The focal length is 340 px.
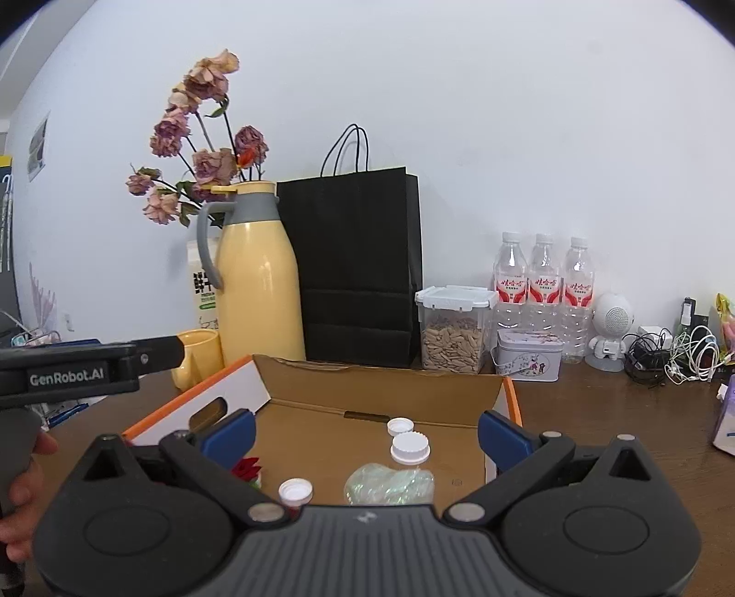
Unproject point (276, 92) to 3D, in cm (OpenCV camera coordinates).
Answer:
(-20.8, -53.8, 60.7)

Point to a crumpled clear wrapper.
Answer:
[391, 485]

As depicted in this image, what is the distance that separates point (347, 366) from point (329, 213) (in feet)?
0.946

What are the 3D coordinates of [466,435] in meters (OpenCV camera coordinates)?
(0.110, 0.118, 0.365)

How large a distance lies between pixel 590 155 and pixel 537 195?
0.465 ft

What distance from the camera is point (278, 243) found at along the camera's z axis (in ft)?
1.587

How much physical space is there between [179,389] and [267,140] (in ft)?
1.804

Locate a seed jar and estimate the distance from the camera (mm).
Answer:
[455,329], 510 mm

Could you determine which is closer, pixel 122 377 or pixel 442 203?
pixel 122 377

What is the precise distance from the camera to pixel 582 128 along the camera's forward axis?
0.453 metres

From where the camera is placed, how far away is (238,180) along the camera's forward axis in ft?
1.762

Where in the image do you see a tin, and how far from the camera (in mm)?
(528, 356), 482 mm

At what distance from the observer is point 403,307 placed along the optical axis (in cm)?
54.4

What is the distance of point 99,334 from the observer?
1065 millimetres

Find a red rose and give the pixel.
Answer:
(247,470)

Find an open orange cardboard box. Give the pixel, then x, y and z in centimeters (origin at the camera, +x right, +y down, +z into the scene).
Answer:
[510, 399], at (13.5, 6.5, 30.4)

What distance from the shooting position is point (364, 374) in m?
0.401

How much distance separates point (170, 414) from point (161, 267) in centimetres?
73.7

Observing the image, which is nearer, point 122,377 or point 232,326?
point 122,377

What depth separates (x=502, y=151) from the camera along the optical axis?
521mm

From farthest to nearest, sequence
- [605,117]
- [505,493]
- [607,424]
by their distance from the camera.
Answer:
[605,117]
[607,424]
[505,493]

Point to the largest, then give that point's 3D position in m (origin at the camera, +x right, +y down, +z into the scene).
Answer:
(410, 448), at (0.041, 0.116, 0.326)

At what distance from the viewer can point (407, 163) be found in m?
0.582
